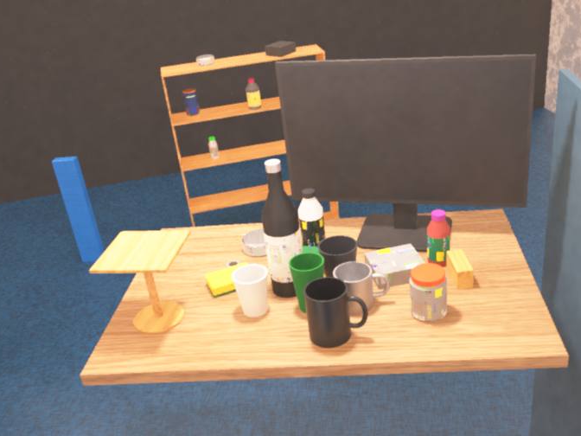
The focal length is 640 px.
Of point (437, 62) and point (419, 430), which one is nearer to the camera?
point (437, 62)

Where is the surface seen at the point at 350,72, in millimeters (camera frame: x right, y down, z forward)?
(133, -323, 1412)

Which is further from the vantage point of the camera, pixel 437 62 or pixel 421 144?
pixel 421 144

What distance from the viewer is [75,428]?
7.774ft

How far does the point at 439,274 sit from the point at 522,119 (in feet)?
1.325

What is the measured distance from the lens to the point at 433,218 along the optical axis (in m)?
1.377

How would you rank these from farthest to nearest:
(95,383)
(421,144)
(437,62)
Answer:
1. (421,144)
2. (437,62)
3. (95,383)

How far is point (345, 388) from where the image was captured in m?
2.377

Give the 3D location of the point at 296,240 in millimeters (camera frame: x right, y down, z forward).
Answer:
(12, 48, 1331)

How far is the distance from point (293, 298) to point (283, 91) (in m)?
0.477

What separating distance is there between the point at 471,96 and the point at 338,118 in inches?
11.92

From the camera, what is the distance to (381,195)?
5.029 feet

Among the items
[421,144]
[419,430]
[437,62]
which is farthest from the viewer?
[419,430]

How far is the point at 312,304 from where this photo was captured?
3.876 ft

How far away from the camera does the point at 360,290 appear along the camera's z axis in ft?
4.171

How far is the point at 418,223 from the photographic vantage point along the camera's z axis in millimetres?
1585

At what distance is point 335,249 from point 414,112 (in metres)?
0.351

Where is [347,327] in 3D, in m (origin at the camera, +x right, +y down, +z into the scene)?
(0.108, 0.208, 1.214)

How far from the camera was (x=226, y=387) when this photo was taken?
2.466 m

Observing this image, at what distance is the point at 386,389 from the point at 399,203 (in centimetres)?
105.1

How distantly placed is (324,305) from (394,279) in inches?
10.05

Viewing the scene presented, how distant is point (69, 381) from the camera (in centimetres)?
261.3

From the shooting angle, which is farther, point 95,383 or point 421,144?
point 421,144
